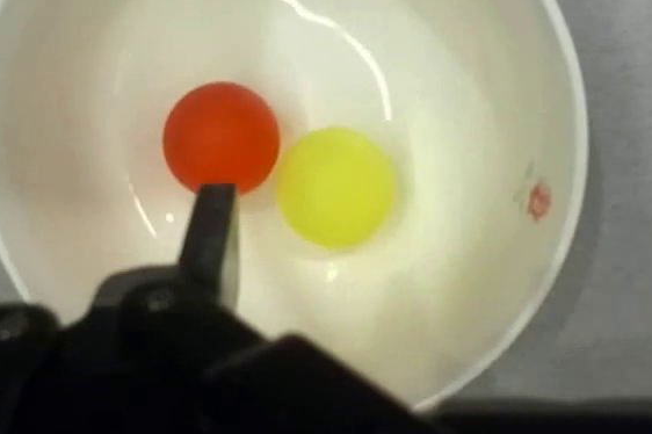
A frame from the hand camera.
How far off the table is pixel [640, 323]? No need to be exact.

~0mm.

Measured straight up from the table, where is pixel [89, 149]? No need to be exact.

~34mm.

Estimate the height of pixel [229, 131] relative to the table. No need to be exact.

~40mm.

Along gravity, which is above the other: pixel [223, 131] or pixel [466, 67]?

Pixel [223, 131].

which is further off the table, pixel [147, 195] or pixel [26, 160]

Pixel [26, 160].

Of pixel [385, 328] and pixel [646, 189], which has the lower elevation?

Pixel [646, 189].

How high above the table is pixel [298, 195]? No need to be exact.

~19mm.

